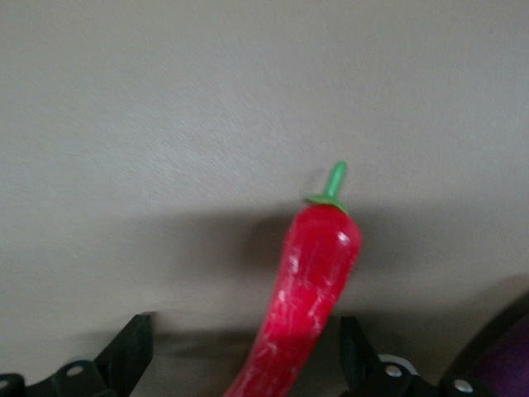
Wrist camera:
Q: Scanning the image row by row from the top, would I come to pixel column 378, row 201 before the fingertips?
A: yes
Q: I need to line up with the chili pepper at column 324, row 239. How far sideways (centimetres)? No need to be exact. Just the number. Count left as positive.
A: -3
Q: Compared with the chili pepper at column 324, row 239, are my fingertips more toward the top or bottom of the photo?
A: bottom
